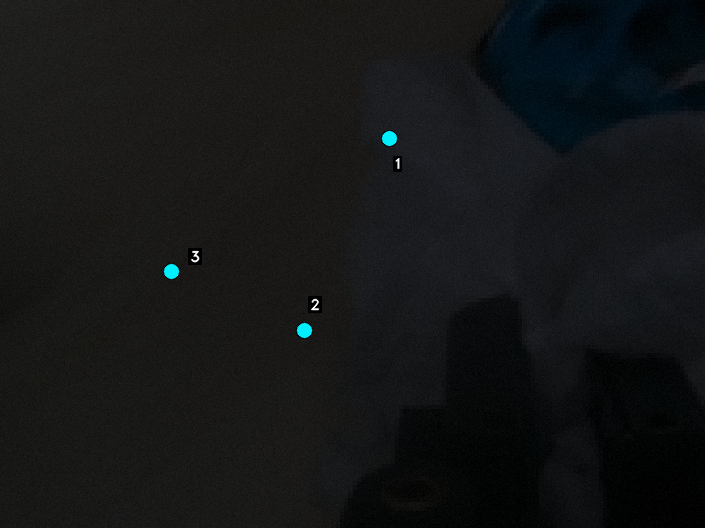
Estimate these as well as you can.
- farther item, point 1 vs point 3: point 3
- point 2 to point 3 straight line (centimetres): 3
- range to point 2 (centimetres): 15
